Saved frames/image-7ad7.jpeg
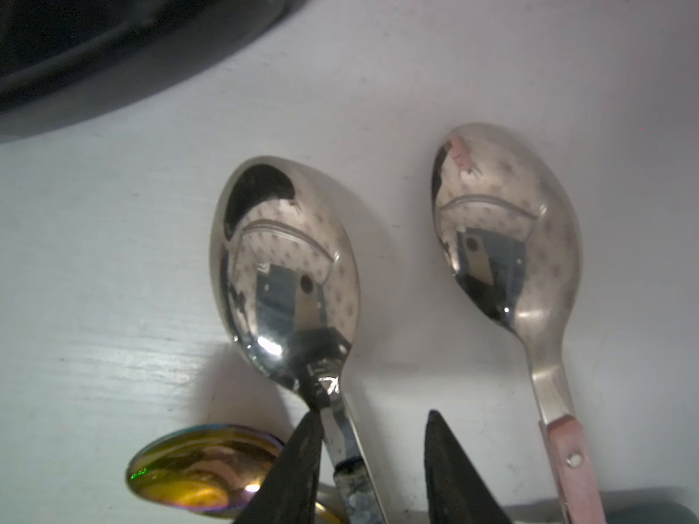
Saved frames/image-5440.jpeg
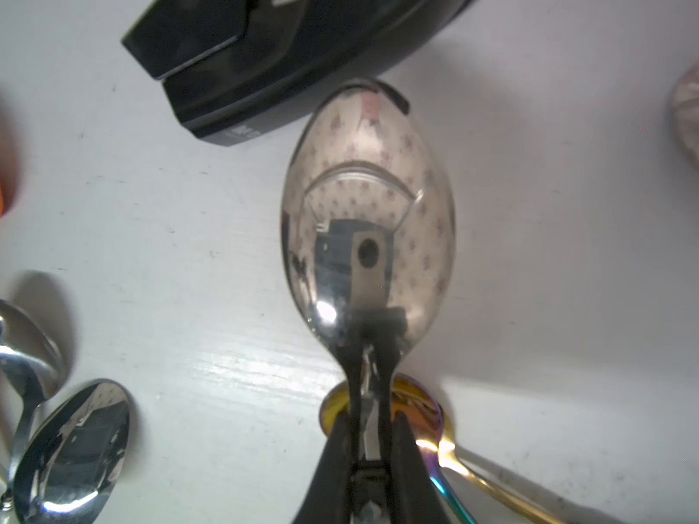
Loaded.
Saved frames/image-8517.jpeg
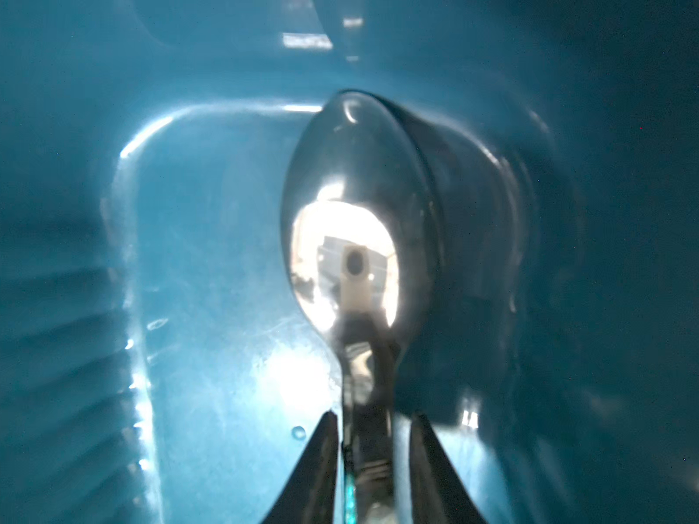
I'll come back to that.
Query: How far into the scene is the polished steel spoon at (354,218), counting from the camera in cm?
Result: 7.4 cm
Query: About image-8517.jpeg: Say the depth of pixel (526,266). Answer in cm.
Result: 7.7 cm
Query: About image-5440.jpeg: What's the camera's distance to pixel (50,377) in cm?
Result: 13.8 cm
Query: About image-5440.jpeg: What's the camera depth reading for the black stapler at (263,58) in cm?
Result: 8.8 cm
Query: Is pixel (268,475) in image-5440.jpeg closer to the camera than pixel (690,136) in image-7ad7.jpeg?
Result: no
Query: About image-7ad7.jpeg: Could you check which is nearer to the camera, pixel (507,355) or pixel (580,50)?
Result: pixel (580,50)
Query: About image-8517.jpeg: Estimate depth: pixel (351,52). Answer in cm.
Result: 7.5 cm
